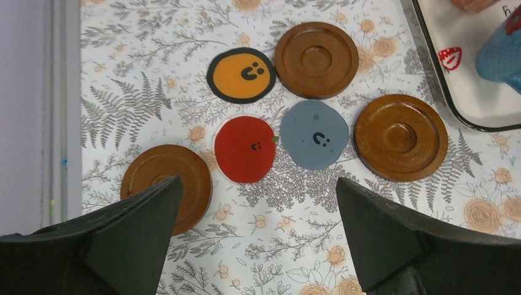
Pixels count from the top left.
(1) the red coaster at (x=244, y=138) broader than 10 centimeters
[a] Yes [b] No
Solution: b
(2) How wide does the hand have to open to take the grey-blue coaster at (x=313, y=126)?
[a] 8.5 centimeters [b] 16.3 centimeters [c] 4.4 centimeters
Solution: a
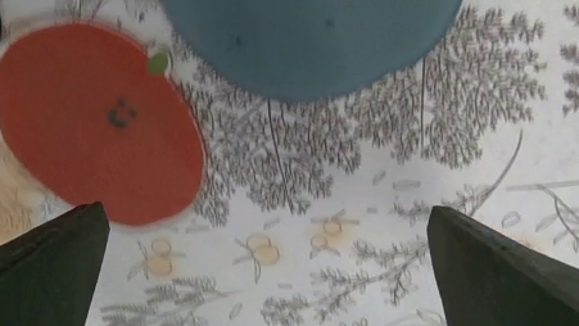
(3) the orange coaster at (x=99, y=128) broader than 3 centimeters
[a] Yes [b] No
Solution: a
